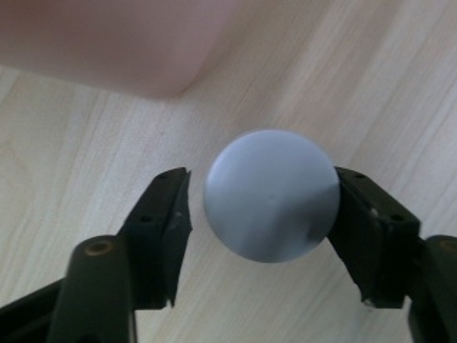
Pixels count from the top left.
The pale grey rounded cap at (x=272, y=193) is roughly 3.9 cm across.
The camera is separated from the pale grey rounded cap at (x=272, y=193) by 8.9 cm.
